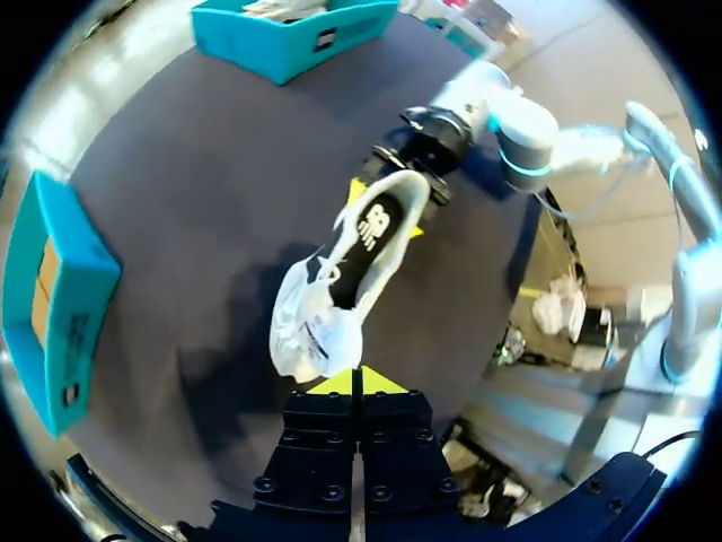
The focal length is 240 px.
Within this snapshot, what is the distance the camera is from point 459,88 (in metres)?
0.26

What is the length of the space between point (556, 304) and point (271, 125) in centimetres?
217.1

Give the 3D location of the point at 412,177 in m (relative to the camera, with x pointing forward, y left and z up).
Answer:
(0.243, -0.059, 0.109)

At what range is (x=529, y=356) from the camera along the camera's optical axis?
98.9 centimetres

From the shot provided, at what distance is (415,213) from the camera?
27.1cm

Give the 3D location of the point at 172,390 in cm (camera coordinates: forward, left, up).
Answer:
(25.0, 28.6, -17.4)

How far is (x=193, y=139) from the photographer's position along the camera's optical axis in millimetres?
270

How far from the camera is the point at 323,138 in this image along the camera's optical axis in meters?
0.33

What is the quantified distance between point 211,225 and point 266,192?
9.2cm

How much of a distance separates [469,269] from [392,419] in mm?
389

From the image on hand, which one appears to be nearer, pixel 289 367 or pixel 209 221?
pixel 289 367

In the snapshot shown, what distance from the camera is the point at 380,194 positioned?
0.31m

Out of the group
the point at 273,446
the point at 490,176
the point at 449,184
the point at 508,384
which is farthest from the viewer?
the point at 508,384

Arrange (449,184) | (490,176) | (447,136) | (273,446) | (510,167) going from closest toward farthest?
(447,136) < (273,446) < (510,167) < (449,184) < (490,176)

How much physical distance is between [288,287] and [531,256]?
1962mm

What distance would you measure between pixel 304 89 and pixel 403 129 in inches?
7.86

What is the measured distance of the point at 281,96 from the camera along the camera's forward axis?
1.030 feet

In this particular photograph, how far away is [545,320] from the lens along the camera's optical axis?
145.9 cm

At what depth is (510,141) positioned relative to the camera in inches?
10.63

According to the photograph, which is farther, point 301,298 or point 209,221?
point 209,221

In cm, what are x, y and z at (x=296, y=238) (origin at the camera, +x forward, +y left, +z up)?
(31.9, 8.7, 5.2)

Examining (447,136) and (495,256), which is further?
(495,256)

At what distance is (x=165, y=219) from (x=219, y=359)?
0.22 metres
